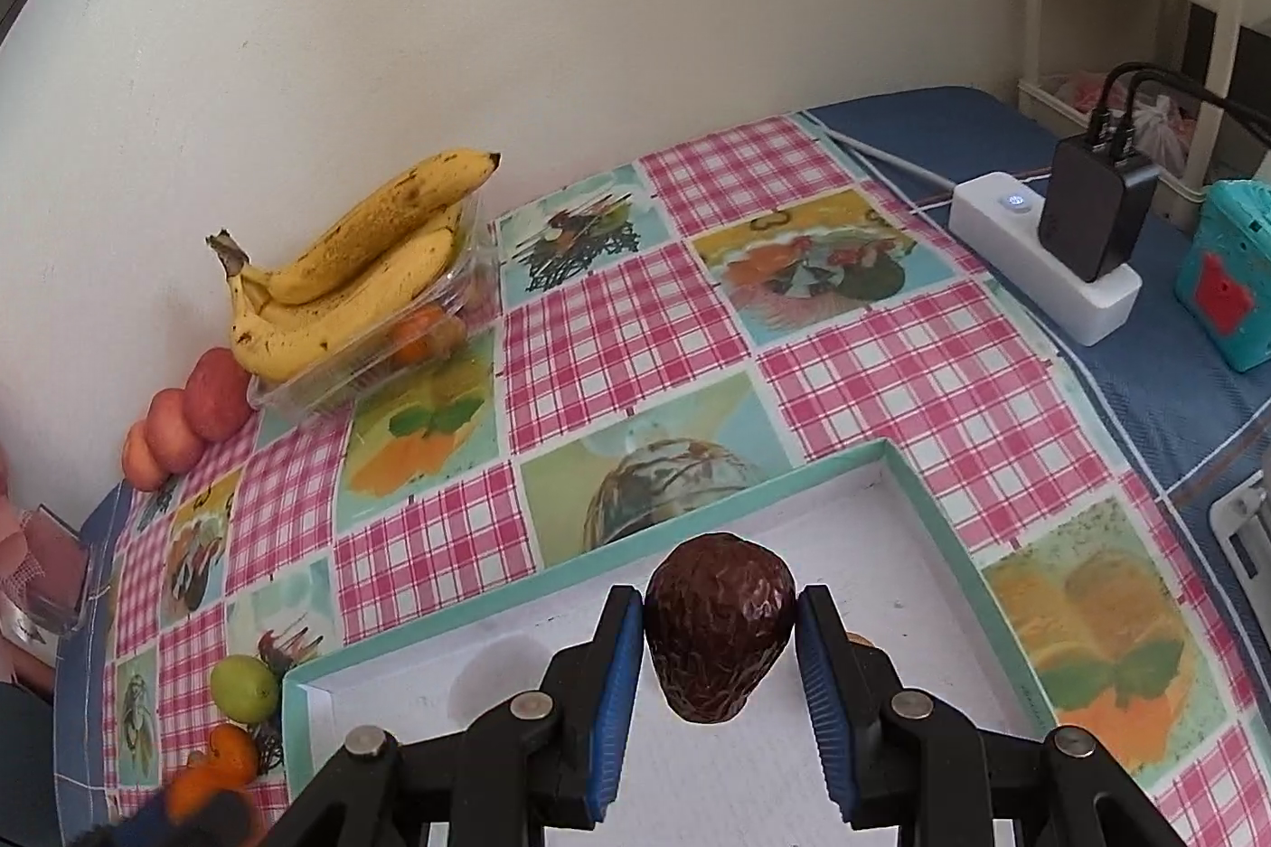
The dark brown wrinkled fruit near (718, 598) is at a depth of 11.2 centimetres.
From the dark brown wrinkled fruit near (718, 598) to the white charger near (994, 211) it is 26.4 centimetres.
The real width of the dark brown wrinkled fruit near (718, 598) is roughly 3.3 centimetres.
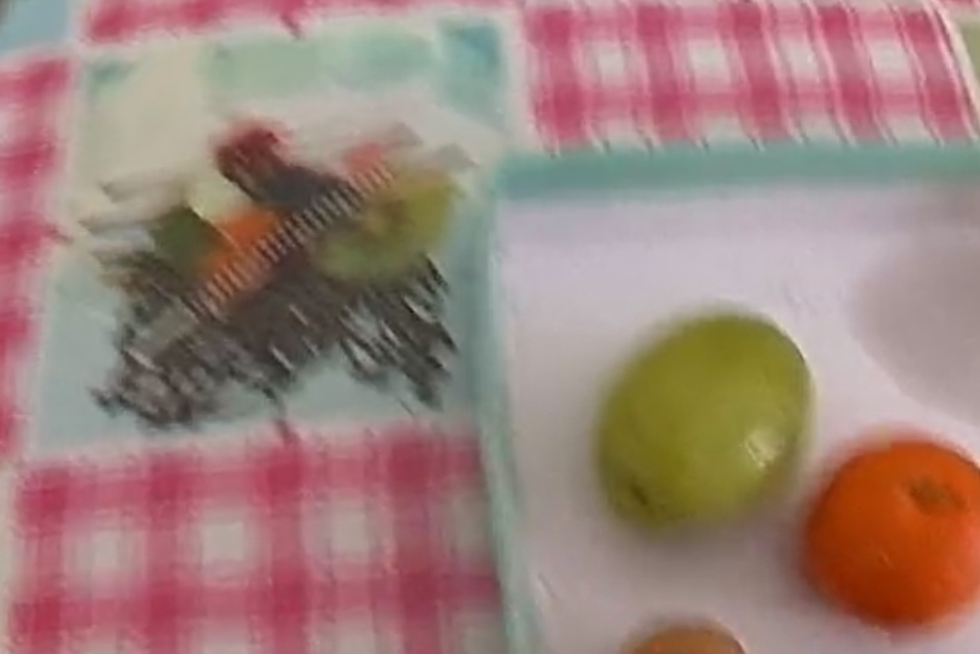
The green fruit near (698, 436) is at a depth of 19.4 centimetres.
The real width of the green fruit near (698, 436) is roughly 4.0 centimetres.
